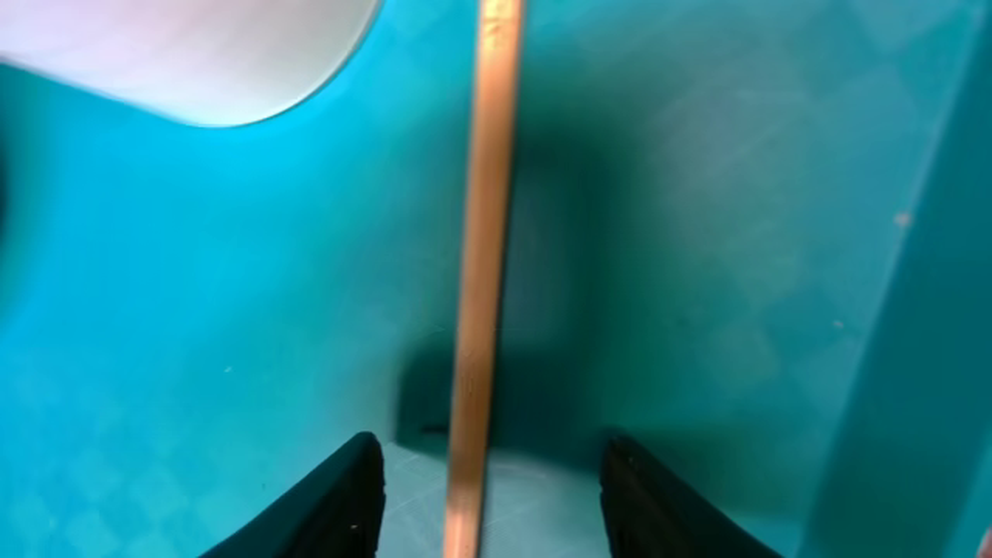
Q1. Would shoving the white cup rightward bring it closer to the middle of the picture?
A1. yes

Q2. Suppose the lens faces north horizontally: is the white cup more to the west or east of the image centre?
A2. west

